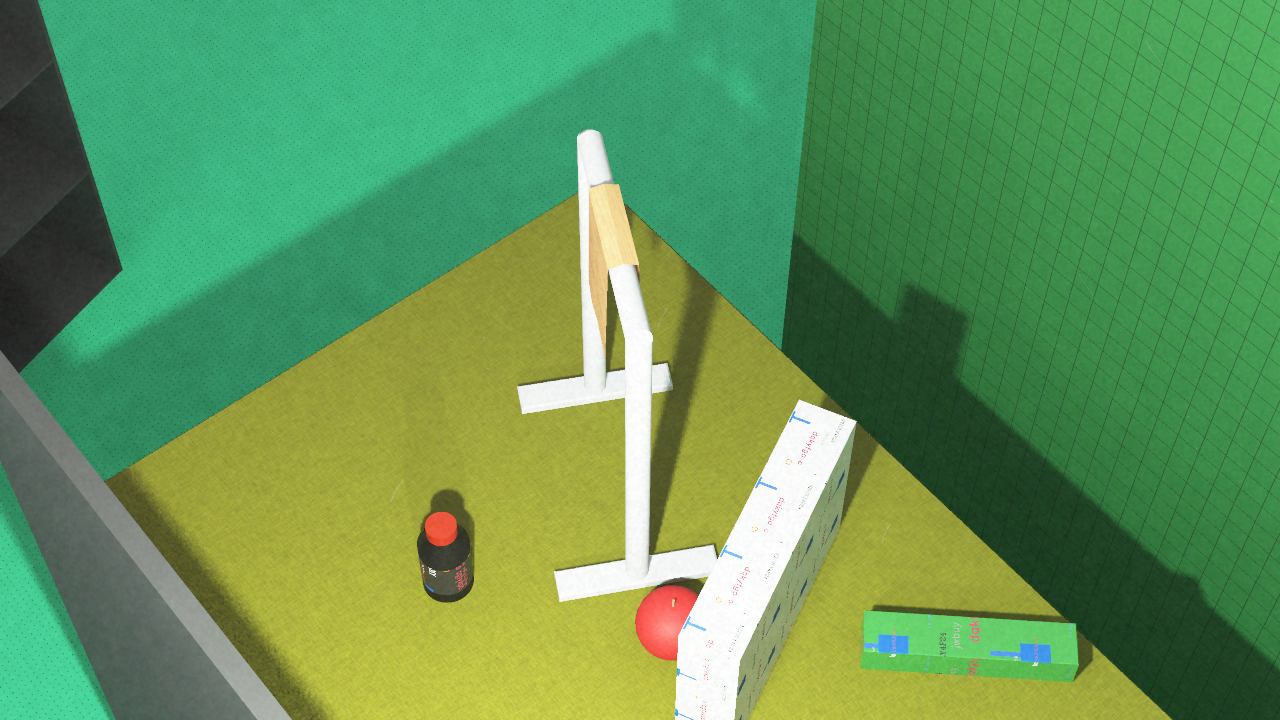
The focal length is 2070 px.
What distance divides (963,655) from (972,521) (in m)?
0.856

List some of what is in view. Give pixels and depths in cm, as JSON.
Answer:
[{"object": "bottle", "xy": [445, 558], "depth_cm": 195.7}]

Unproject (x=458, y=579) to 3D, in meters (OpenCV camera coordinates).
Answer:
(-0.175, 0.211, 1.989)

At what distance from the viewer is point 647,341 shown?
1.718 metres

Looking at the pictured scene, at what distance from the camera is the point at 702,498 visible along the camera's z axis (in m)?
2.090

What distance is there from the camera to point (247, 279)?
314.9 centimetres

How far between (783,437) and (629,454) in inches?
6.06

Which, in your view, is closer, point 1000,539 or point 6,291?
point 1000,539

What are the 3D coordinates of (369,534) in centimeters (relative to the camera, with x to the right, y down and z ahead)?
(-27.0, 17.4, 206.3)

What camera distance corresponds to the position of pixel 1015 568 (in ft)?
9.058

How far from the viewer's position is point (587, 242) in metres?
1.951

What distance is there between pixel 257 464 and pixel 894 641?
0.670 meters

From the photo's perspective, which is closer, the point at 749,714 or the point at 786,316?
the point at 749,714

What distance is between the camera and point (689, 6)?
349.9 centimetres

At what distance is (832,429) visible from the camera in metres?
1.911

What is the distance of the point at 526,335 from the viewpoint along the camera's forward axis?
2.210m

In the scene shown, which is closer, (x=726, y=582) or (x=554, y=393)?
(x=726, y=582)

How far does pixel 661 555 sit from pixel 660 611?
0.106 m
